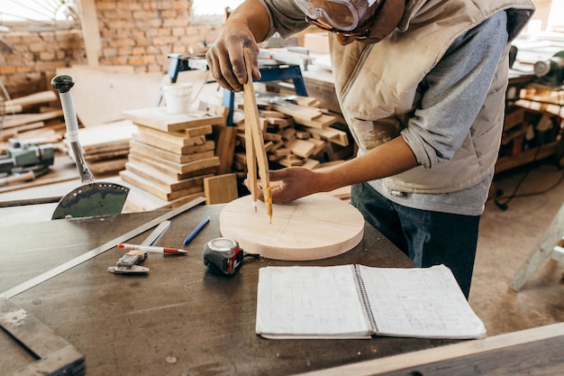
Find the distance between the tape measure at x=222, y=256 and the camera.
=> Approx. 1.32 m.
How far apart, point to point, are the tape measure at x=222, y=256 and the open notebook at x=362, y=302?
=> Approx. 0.28 m.
What's the depth to the open notebook at x=362, y=302?
=> Approx. 1.24 m.
Where along the depth axis is the round wooden disc at x=295, y=228, counting from the camera?
=> Approx. 1.45 m.
The spot at x=273, y=237 — depth?
=> Approx. 1.41 m.
Along the viewing direction, how far away is the spot at x=485, y=39?
=> Approx. 1.31 m.
